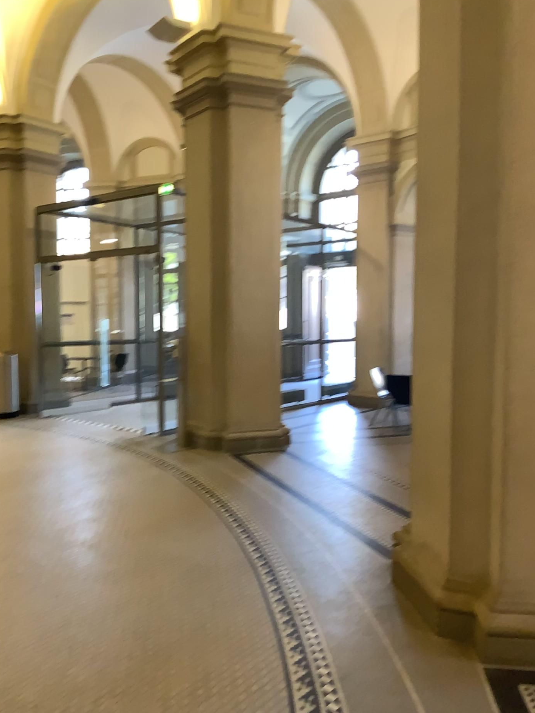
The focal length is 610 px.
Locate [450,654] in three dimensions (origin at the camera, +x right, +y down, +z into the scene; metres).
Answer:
(0.84, 1.36, 2.82)

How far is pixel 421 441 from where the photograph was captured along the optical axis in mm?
3275

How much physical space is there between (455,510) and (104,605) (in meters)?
1.91

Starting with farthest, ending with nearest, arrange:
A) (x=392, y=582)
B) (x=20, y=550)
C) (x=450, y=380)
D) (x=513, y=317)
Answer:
1. (x=20, y=550)
2. (x=392, y=582)
3. (x=450, y=380)
4. (x=513, y=317)

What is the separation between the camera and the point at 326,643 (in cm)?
293

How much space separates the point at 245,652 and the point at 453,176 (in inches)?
96.3

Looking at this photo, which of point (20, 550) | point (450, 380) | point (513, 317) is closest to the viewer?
point (513, 317)

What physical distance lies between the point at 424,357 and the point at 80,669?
2209mm

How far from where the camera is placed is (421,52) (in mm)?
3217

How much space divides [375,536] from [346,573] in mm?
675

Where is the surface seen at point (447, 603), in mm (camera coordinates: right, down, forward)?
(871, 1194, 2991)

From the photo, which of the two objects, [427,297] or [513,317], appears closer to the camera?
[513,317]

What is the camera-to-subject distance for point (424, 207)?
3164 millimetres

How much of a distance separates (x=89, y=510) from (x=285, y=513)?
5.05 ft

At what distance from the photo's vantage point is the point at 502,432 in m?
2.81

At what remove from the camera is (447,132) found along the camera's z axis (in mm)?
2966

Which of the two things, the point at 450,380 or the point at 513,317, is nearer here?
the point at 513,317

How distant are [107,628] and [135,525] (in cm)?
149

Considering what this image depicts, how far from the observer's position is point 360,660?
2789mm

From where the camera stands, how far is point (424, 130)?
3.14 meters

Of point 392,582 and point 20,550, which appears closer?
point 392,582

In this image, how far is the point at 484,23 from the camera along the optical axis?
2787 millimetres

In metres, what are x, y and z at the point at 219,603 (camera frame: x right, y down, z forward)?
(-0.26, 1.33, 3.32)
